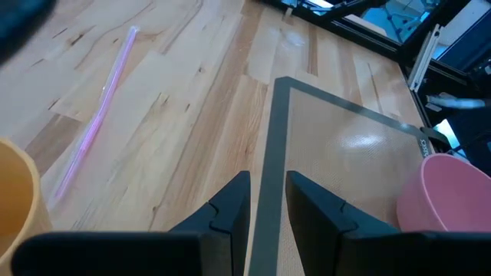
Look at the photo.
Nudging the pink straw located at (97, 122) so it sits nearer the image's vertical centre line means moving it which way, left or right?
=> Right.
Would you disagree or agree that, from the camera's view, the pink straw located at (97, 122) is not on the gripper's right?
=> Agree.
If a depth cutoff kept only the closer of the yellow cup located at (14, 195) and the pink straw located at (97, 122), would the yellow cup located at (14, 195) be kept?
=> Yes.
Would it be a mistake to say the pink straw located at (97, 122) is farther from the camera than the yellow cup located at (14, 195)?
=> No.
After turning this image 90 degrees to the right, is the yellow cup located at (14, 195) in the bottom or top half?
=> Top.
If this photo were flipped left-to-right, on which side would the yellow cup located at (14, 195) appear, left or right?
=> Right.
